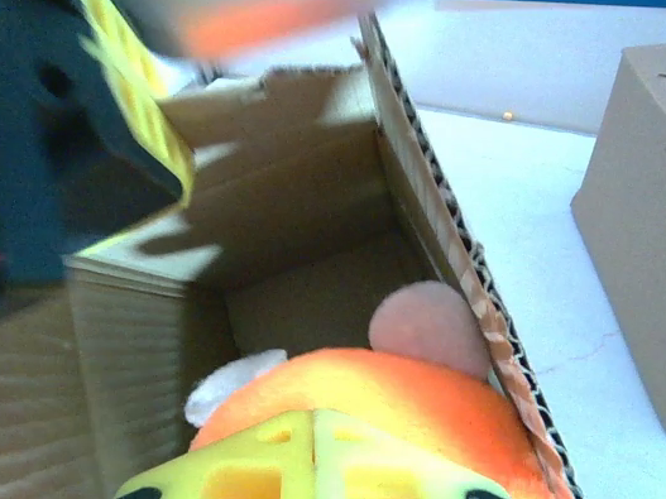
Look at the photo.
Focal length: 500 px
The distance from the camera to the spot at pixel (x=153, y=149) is 0.100 m.
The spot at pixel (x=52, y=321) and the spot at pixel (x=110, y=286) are 0.045 m apart.
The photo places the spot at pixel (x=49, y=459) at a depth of 0.148 m.
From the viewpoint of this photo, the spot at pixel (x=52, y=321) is 0.171 m away.
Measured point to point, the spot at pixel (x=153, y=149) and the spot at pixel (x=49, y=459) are 0.111 m apart.
